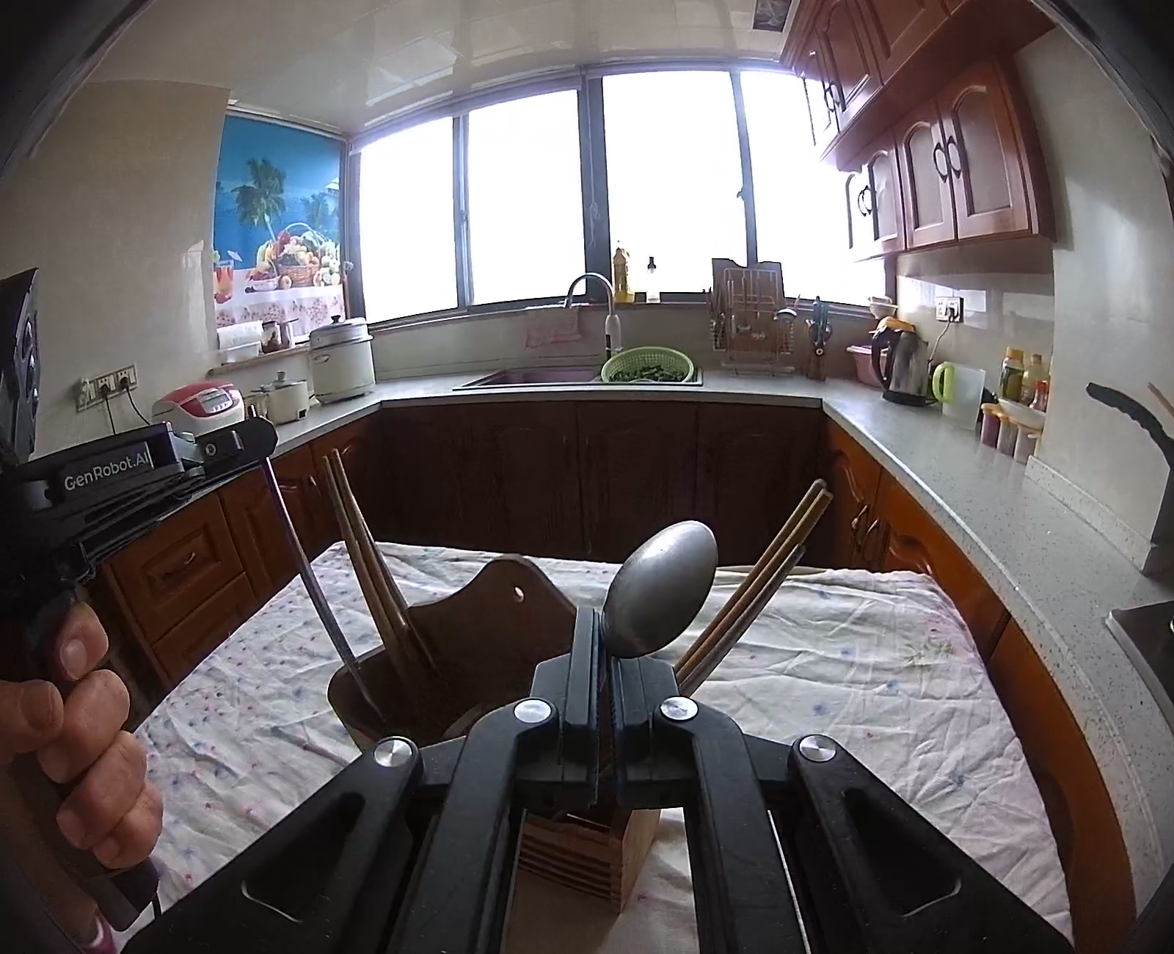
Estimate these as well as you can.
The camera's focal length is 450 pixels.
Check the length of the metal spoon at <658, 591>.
I'd put the metal spoon at <658, 591> at 3.8 cm.
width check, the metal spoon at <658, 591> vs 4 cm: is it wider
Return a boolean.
false
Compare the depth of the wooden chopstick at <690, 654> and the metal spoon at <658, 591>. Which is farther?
The wooden chopstick is deeper.
